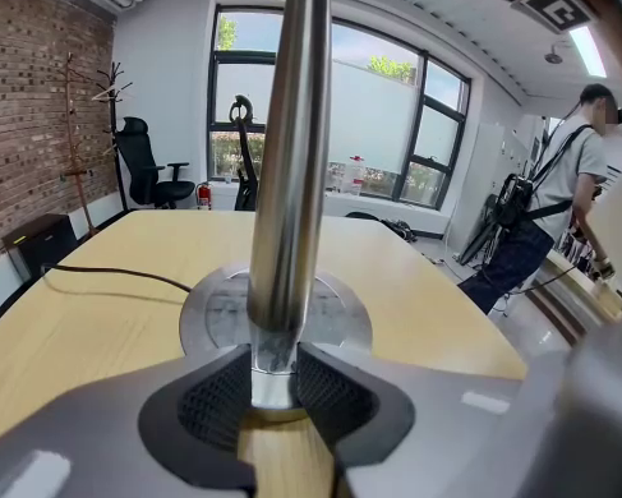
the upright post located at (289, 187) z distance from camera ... 0.09 m.
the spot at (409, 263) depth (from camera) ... 0.33 m.
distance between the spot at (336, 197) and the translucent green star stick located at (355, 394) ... No translucent green star stick visible.
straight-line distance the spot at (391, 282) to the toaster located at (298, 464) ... Not found.
